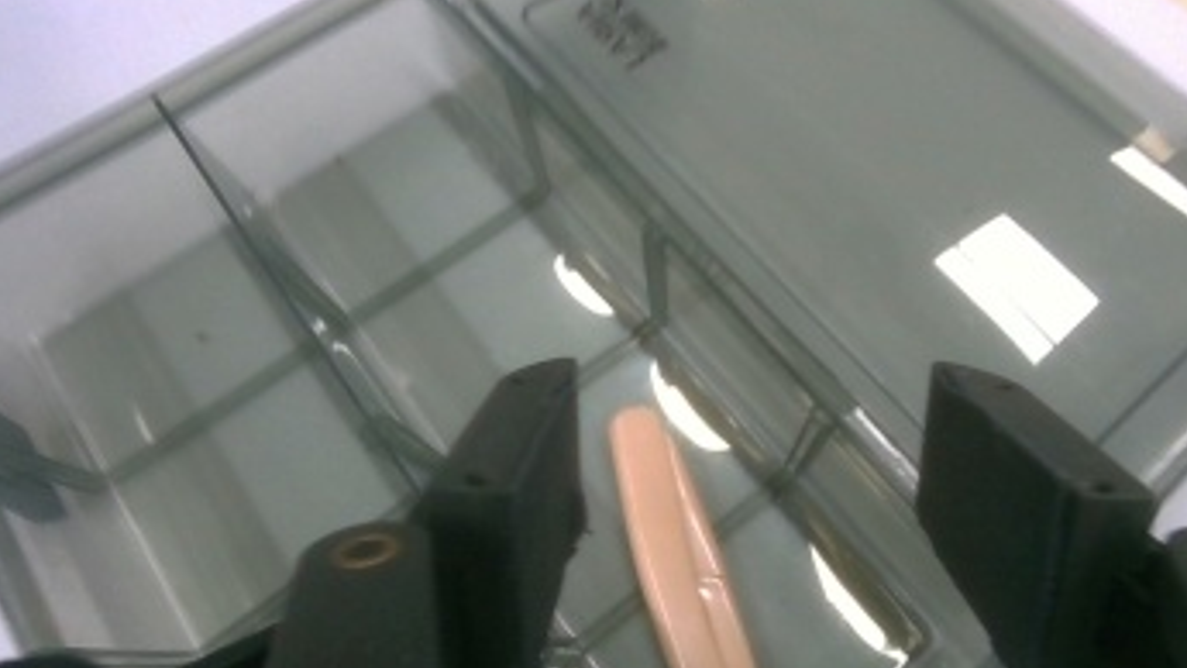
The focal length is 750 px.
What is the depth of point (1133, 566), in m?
0.071
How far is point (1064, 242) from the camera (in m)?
0.193
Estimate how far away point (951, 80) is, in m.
0.212
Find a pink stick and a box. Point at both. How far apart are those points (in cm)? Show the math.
Pink stick: at (693, 590), depth: about 15.3 cm
Box: at (266, 297), depth: about 18.7 cm
Difference in the image plane: about 12.4 cm
Depth difference = 18.7 - 15.3 = 3.4 cm
Straight-line distance = sqrt(difference in the image plane^2 + depth difference^2) = sqrt(12.4^2 + 3.4^2) = 12.9 cm
